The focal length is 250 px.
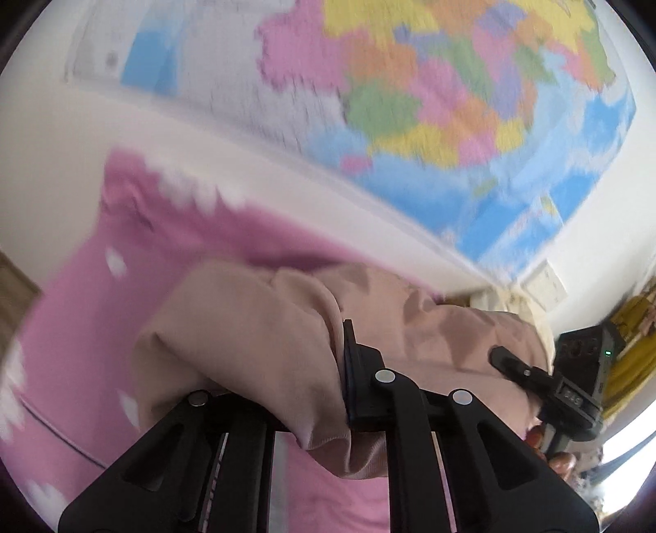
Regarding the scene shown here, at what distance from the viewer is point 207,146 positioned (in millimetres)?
254

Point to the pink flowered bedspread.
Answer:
(82, 361)

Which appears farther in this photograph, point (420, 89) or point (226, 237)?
point (226, 237)

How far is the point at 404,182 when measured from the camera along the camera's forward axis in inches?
11.45

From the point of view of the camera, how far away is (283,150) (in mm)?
265

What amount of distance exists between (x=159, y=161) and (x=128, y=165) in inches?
1.99

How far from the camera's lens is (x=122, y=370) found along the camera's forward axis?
0.481 feet

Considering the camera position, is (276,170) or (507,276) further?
(507,276)

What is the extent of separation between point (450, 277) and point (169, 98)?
493mm

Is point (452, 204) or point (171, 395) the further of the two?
point (452, 204)

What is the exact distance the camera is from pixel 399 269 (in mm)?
382

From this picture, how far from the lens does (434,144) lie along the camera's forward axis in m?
0.257

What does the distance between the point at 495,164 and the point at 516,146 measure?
0.152ft

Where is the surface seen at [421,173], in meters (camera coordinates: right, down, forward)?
(0.117, -0.112, 0.283)

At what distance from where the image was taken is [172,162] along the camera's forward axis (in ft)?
0.841

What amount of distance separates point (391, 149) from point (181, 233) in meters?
0.274

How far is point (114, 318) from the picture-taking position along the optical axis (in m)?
0.168

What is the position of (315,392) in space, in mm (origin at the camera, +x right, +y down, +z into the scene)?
(-4, 43, 77)
